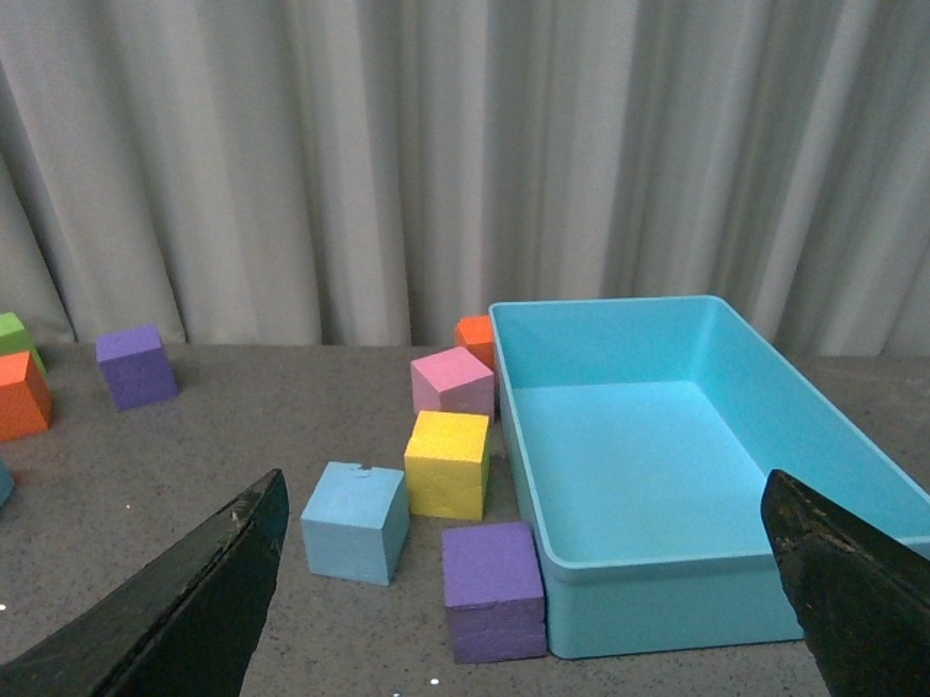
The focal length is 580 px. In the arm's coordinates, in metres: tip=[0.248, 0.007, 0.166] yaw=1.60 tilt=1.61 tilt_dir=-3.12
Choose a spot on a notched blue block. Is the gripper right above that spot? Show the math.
Notched blue block: at (356, 520)
Where the gripper would land: below the image
Error right in the image ≈ -0.090 m
Error up in the image ≈ 0.219 m
Image right, in the arm's axes = (cos(yaw), sin(yaw)) = (cos(1.60), sin(1.60)) = (-0.029, 1.000)
Image up, in the arm's axes = (-sin(yaw), cos(yaw)) = (-1.000, -0.029)
Move = error right · image right + error up · image up = -0.090 · (-0.029, 1.000) + 0.219 · (-1.000, -0.029) = (-0.216, -0.096) m
Goal = tip + move = (0.248, 0.007) + (-0.216, -0.096) = (0.032, -0.089) m
Length of the move = √((-0.216)² + (-0.096)²) = 0.236 m
Lined up (within 0.02 m)? 0.236 ≥ 0.02, so no
